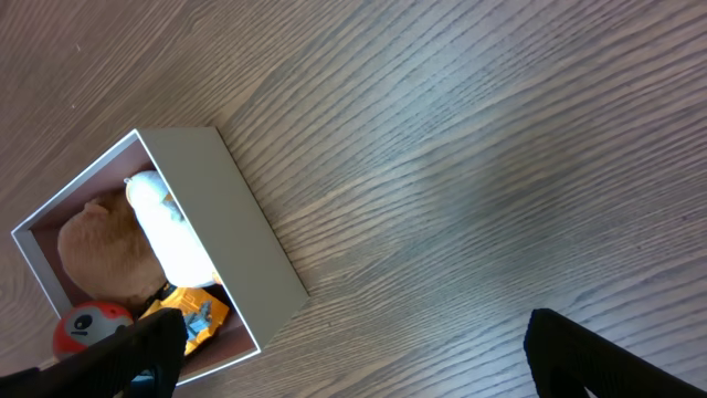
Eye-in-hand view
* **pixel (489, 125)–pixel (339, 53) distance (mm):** 134
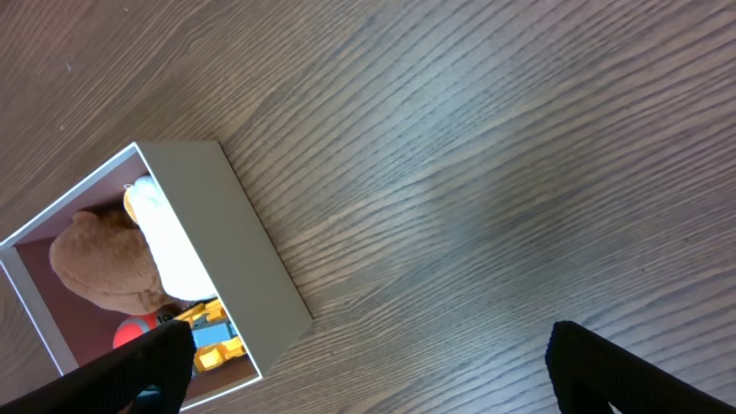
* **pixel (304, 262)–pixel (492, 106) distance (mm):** 207
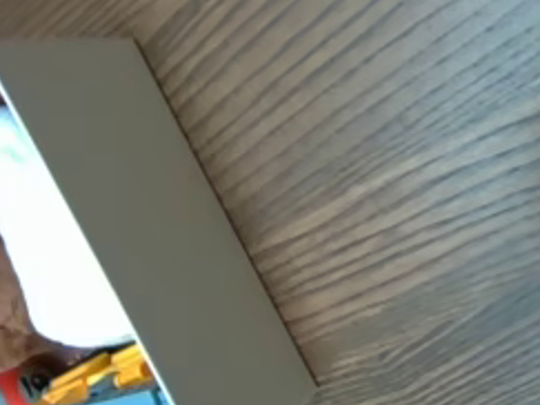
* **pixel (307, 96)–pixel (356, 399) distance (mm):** 145
